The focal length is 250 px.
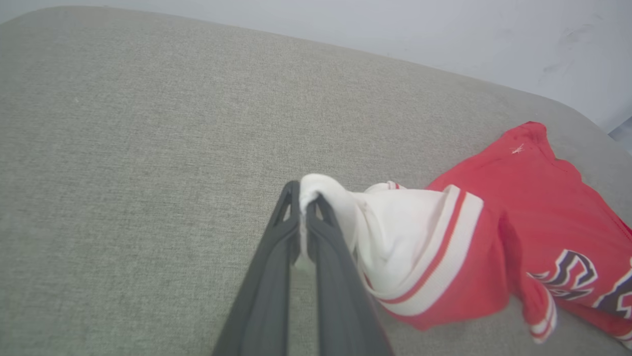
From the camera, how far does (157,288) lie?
0.142 meters

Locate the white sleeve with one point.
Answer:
(395,234)

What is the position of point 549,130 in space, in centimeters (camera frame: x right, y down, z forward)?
(36.5, -7.4, 37.9)

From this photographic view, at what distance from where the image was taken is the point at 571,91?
713 mm

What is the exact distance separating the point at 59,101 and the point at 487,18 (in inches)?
30.63

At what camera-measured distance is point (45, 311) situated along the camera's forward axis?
0.403ft

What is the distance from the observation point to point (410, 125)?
0.290 m

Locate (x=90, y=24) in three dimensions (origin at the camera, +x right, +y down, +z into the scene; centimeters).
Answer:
(-29.4, -20.0, 30.1)

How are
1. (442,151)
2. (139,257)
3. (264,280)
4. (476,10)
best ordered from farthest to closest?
(476,10)
(442,151)
(139,257)
(264,280)

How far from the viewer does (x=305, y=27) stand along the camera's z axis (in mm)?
550

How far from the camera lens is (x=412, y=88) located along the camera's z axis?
35.7cm

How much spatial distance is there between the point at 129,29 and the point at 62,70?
0.392ft

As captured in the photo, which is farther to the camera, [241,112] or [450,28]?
[450,28]

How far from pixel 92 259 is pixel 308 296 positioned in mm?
130

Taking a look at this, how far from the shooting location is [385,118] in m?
0.288

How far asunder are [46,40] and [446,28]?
2.360 ft

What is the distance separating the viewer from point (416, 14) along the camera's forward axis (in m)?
0.544
